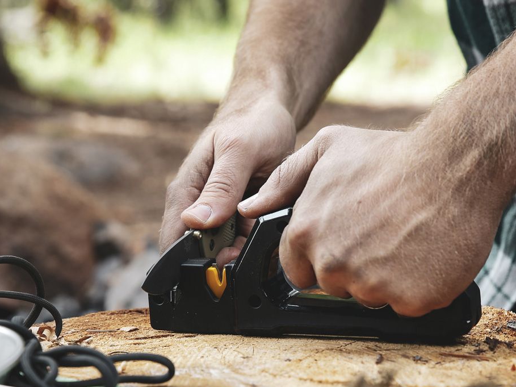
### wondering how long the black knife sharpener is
0.231 m.

